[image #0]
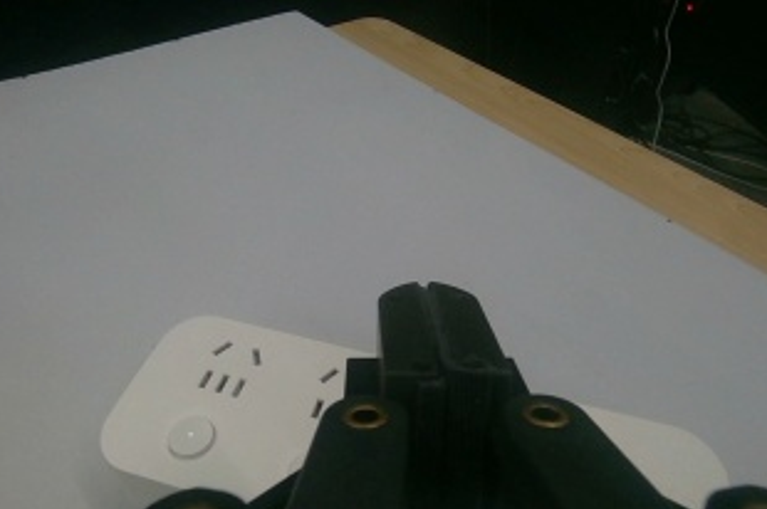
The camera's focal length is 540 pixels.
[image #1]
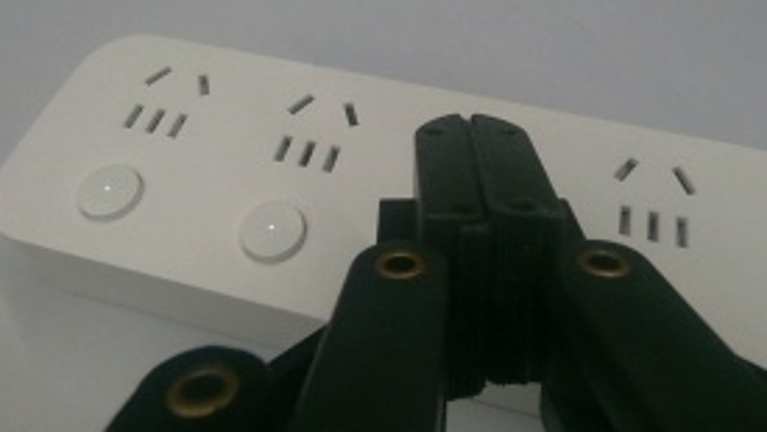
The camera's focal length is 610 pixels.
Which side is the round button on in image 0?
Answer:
left
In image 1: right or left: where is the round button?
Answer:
left
